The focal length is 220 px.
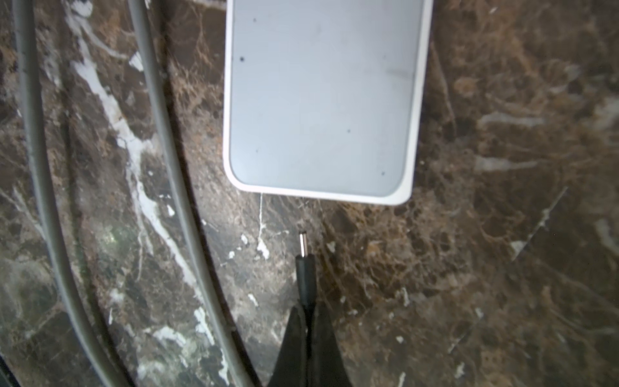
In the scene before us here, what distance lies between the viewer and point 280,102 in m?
0.08

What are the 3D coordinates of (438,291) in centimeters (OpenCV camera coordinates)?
(5.8, 4.2, 9.8)

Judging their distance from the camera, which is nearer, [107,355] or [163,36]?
[163,36]

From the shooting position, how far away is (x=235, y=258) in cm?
11.0

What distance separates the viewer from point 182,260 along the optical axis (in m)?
0.12

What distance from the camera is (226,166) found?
86mm

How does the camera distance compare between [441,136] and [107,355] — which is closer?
[441,136]

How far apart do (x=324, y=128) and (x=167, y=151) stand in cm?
7.8

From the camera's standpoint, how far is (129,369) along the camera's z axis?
0.415ft

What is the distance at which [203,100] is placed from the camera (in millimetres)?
105

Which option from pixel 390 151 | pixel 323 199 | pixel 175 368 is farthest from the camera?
pixel 175 368

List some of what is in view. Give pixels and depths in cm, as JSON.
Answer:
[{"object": "plug", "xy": [306, 274], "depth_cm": 9.3}]

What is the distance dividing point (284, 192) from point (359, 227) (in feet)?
0.13

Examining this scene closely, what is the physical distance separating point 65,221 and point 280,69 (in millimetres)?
147

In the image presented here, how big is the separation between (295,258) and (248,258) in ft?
0.08

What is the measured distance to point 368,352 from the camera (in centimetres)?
10.5

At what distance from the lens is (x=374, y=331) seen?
0.339 feet

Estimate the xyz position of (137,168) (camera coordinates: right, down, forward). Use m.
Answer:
(-0.090, -0.011, 0.113)
